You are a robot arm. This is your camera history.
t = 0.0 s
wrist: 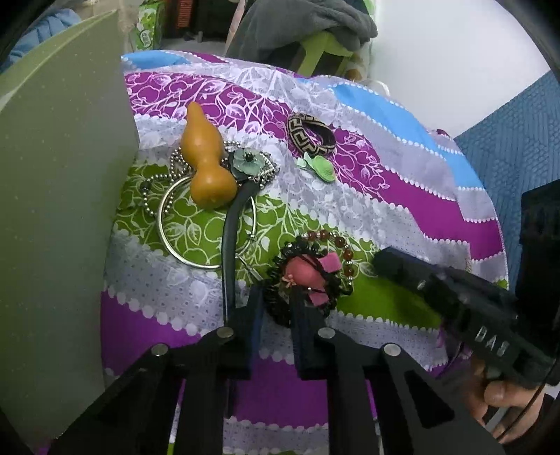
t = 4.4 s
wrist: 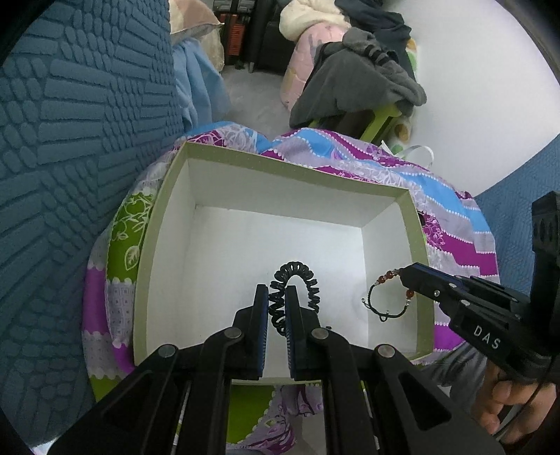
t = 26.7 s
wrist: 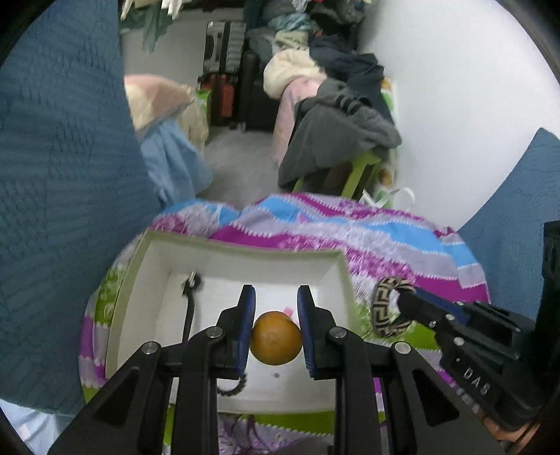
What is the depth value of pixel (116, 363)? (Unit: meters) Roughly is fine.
0.14 m.

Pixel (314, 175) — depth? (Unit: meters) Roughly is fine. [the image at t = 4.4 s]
0.19 m.

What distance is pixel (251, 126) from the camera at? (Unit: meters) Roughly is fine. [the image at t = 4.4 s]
0.96 m.

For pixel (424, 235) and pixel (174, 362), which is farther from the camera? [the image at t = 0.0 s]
Pixel (424, 235).

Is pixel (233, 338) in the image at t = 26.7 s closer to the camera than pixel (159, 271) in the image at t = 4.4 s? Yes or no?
Yes.

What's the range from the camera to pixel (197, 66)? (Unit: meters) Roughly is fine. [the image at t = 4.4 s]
0.29 m.

